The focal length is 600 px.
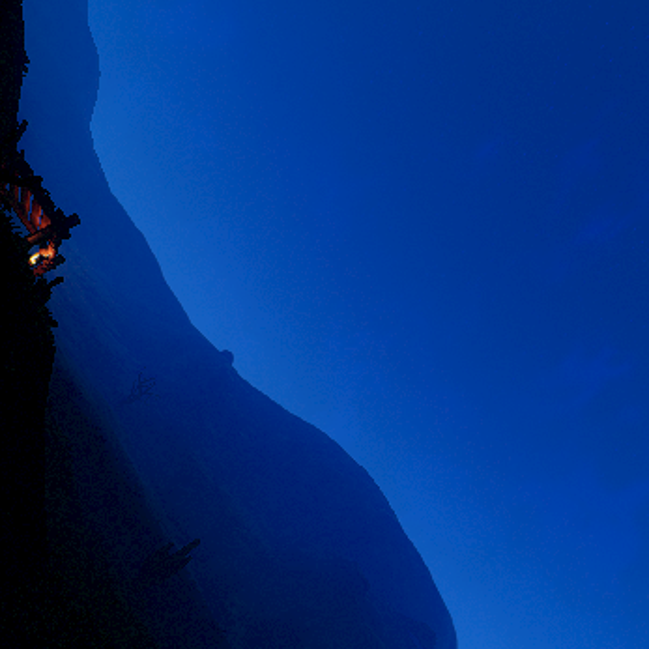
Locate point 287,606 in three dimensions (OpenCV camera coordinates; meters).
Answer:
(-4.05, 30.45, 61.28)

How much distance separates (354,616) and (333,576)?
6753mm

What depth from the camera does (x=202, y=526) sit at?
62649 mm

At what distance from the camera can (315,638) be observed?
5839 cm

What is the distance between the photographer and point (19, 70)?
19577mm

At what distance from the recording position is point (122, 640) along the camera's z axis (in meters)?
15.8

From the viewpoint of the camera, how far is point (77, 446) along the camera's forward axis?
33.6 metres

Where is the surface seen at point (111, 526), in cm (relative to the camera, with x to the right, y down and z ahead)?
(-1262, 1203, 3453)

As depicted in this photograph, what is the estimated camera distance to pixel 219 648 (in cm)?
3823

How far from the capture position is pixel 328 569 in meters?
74.0

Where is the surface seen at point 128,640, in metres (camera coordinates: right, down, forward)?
(-5.90, 9.49, 17.08)

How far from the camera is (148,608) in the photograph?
32.2 metres

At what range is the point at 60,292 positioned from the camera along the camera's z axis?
266ft

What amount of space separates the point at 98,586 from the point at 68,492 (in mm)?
4402

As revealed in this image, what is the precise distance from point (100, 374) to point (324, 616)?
4071 centimetres

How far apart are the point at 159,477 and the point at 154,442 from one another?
7.20 metres

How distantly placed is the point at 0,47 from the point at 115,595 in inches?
674
